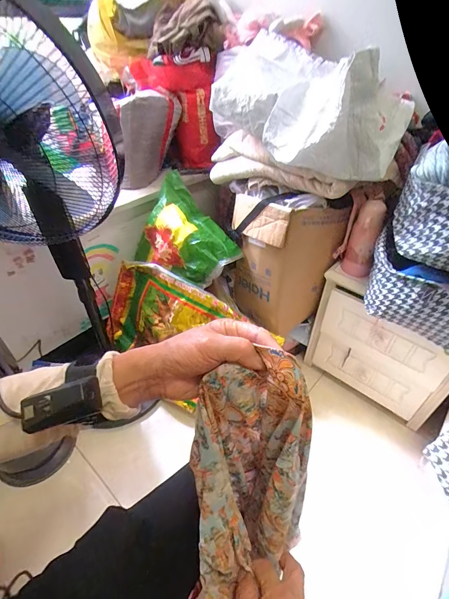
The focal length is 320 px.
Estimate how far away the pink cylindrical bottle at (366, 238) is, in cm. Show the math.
Edges: (377, 199), (352, 277)
Physical size ~ 23.8 cm
Size in the image = sqrt((377 - 352)**2 + (277 - 199)**2) = 82 px
Depth = focal length * physical size / size in the image = 320 * 23.8 / 82 = 92.9 cm
